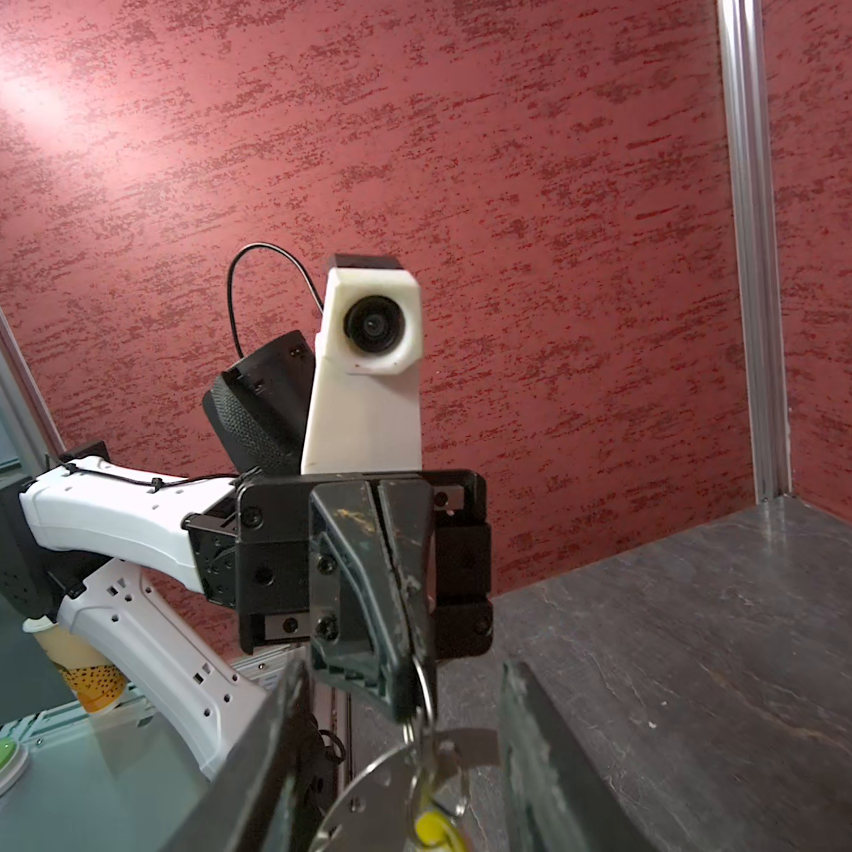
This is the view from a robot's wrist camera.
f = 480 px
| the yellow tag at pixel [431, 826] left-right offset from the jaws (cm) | right by 0.9 |
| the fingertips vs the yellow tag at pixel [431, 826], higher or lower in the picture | higher |
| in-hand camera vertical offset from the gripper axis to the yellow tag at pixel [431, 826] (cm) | down by 4.0 |
